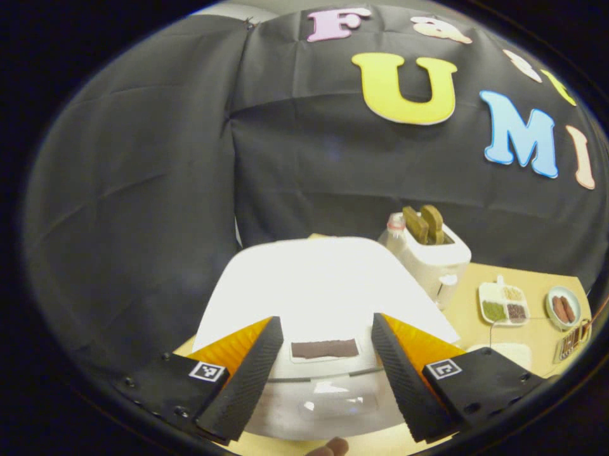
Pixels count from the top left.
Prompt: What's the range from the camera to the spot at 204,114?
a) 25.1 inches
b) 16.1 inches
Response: a)

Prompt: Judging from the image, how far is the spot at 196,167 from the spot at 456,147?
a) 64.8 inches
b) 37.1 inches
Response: b)

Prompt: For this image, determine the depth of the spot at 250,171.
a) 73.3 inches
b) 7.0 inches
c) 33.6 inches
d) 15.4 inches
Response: c)

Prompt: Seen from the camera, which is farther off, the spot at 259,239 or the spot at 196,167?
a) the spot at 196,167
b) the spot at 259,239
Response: b)

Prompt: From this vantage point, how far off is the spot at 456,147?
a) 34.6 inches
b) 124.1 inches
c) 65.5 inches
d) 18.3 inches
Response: d)

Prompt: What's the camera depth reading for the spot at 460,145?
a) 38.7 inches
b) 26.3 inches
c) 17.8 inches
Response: c)

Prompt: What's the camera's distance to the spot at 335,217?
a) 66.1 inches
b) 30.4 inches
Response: b)

